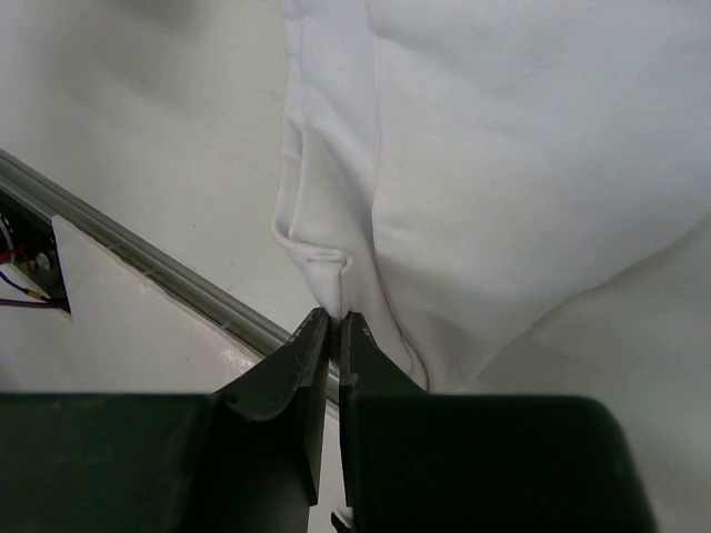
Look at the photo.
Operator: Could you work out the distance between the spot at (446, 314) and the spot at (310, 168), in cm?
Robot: ~8.8 centimetres
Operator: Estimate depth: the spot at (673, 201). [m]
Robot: The depth is 0.130 metres.
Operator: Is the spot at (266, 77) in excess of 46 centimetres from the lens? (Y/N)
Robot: N
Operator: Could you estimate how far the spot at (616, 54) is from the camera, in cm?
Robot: I'd say 12.8 centimetres.
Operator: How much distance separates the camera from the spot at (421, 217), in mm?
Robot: Around 175 millimetres.
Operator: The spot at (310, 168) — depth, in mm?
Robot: 195 millimetres or so.
